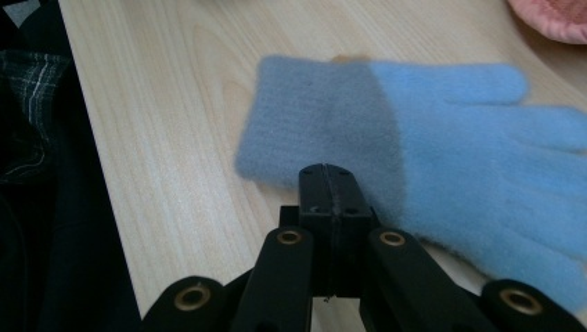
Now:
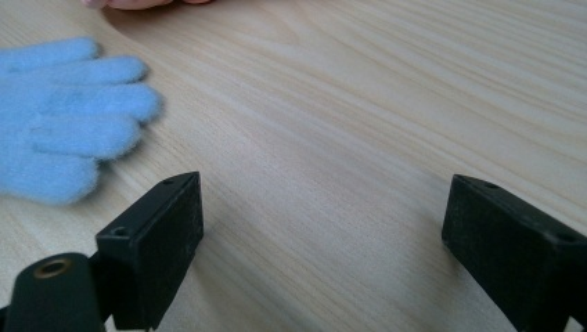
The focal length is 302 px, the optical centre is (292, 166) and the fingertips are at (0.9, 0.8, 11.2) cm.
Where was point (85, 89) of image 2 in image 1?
[544, 153]
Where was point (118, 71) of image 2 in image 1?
[577, 135]
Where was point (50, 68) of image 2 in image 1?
[492, 109]
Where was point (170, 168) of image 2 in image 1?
out of view
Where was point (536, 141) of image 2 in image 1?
out of view
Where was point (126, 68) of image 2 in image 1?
[583, 130]
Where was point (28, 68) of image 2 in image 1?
[465, 102]
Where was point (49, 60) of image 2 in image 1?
[483, 94]
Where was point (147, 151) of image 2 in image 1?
out of view
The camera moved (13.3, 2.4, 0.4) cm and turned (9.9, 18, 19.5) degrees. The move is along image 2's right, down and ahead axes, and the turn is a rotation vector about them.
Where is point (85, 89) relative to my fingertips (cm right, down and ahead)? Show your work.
Match in image 1: (544, 153)
Lens distortion: small
Corrected for the turn = (544, 153) rotated by (-9.9, -18, -19.5) degrees = (406, 148)
Shift in x = 406 - 85 = 321 px
Pixels from centre = 406 - 292 = 114 px
Depth = (focal length * move right - pixels from centre * move ahead) / shift = (302 * 13.3 - 114 * 0.4) / 321 = (4016.6 - 45.6) / 321 = 3971 / 321 = 12.4 cm
Right of the camera = (x - centre x) * depth / focal length = (85 - 292) * 12.4 / 302 = -8.5 cm
Down from the camera = (y - centre y) * depth / focal length = (89 - 166) * 12.4 / 302 = -3.2 cm
From the fingertips = (right, down, depth) - fingertips = (-8.5, -3.2, 12.4) - (0.9, 0.8, 11.2) = (-9.4, -4.0, 1.2) cm
Between the fingers? no
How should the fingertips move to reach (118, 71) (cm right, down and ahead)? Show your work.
Match in image 1: (577, 135)
Lens distortion: small
Corrected for the turn = (577, 135) rotated by (-9.9, -18, -19.5) degrees = (420, 128)
Shift in x = 420 - 118 = 302 px
Pixels from centre = 420 - 292 = 128 px
Depth = (focal length * move right - pixels from centre * move ahead) / shift = (302 * 13.3 - 128 * 0.4) / 302 = (4016.6 - 51.2) / 302 = 3965.4 / 302 = 13.1 cm
Right of the camera = (x - centre x) * depth / focal length = (118 - 292) * 13.1 / 302 = -7.5 cm
Down from the camera = (y - centre y) * depth / focal length = (71 - 166) * 13.1 / 302 = -4.1 cm
From the fingertips = (right, down, depth) - fingertips = (-7.5, -4.1, 13.1) - (0.9, 0.8, 11.2) = (-8.4, -4.9, 1.9) cm
Between the fingers? no
